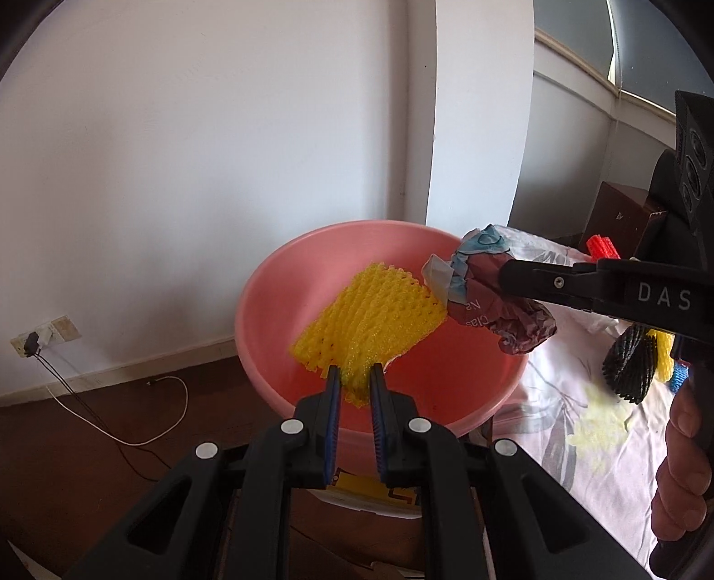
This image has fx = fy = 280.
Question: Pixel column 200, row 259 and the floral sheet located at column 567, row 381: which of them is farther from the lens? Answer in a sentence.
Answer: Seen from the camera, of pixel column 200, row 259 and the floral sheet located at column 567, row 381 the further one is pixel column 200, row 259.

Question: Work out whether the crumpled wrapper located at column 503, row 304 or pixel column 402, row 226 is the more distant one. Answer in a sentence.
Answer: Checking the crumpled wrapper located at column 503, row 304 against pixel column 402, row 226, the farther from the camera turns out to be pixel column 402, row 226.

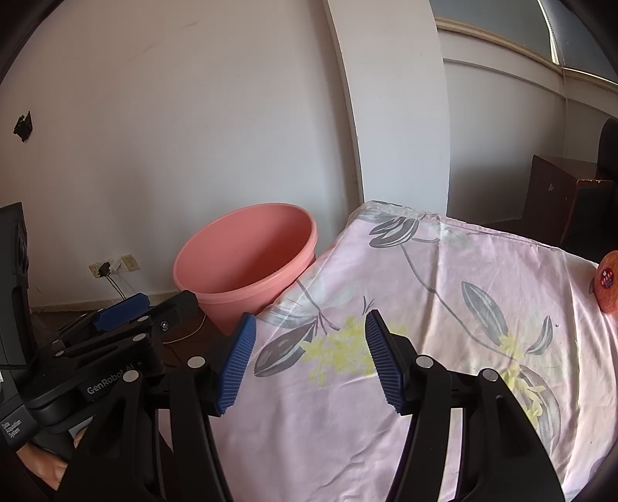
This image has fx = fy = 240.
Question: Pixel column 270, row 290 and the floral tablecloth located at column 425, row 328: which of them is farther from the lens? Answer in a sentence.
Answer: Seen from the camera, of pixel column 270, row 290 and the floral tablecloth located at column 425, row 328 the further one is pixel column 270, row 290.

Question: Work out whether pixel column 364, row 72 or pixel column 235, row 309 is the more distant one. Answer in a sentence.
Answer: Checking pixel column 364, row 72 against pixel column 235, row 309, the farther from the camera turns out to be pixel column 364, row 72.

